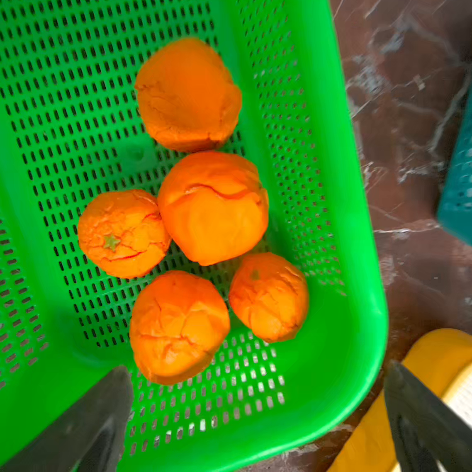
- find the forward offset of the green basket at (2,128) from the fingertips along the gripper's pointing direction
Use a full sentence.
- The forward distance from the fingertips along the tool axis to the green basket at (2,128) is 0.156 m.
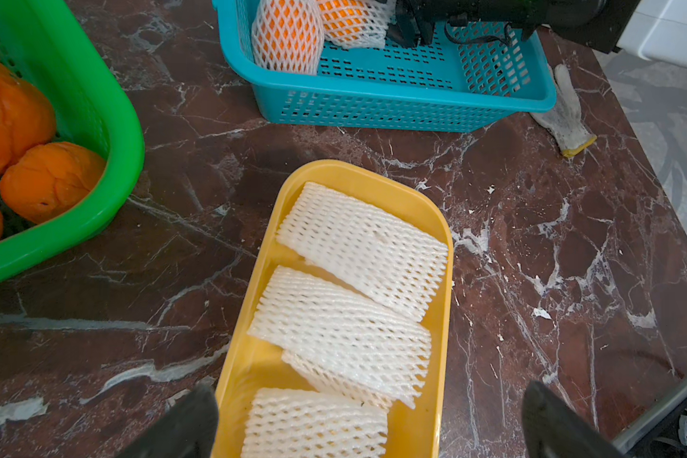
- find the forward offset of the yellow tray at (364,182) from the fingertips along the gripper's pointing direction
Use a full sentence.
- The forward distance from the fingertips along the tool axis to the yellow tray at (364,182) is 0.214 m.
